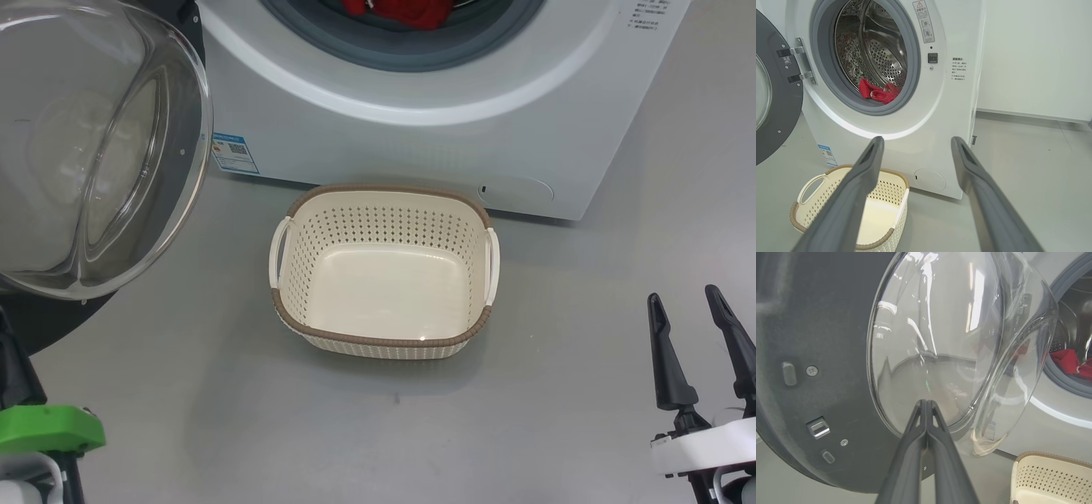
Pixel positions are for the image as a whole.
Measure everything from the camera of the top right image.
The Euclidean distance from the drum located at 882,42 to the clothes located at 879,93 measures 339 millimeters.
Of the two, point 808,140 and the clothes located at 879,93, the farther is point 808,140.
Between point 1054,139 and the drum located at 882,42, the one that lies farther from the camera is point 1054,139.
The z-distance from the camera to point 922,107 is 445 millimeters.
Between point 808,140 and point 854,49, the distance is 588 millimeters.
